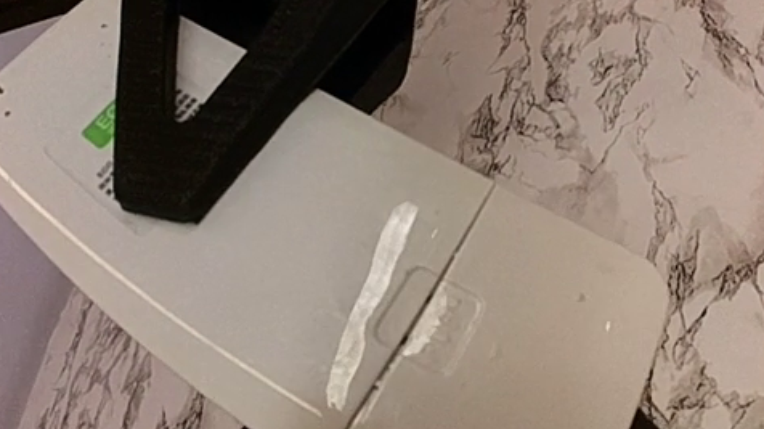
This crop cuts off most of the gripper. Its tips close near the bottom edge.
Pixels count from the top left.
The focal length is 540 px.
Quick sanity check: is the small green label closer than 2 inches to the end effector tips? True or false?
false

